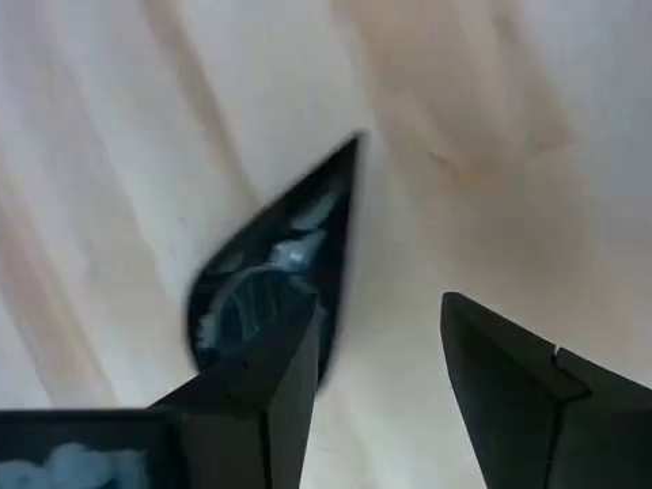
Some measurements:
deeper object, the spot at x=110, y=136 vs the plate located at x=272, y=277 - The spot at x=110, y=136.
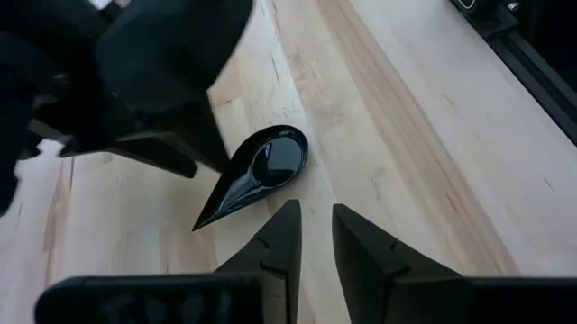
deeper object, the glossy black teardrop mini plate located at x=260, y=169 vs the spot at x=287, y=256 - The glossy black teardrop mini plate located at x=260, y=169.
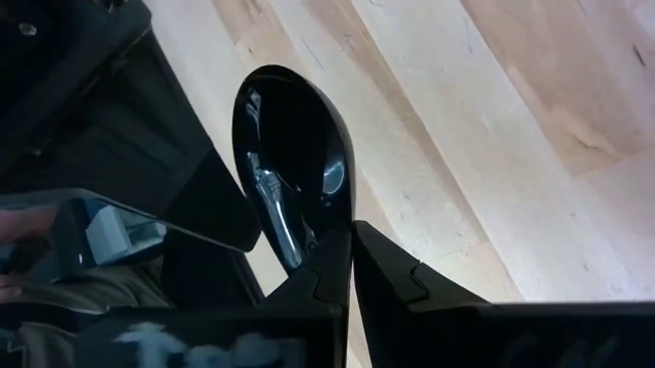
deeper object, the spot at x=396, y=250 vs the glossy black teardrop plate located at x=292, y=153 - The glossy black teardrop plate located at x=292, y=153.
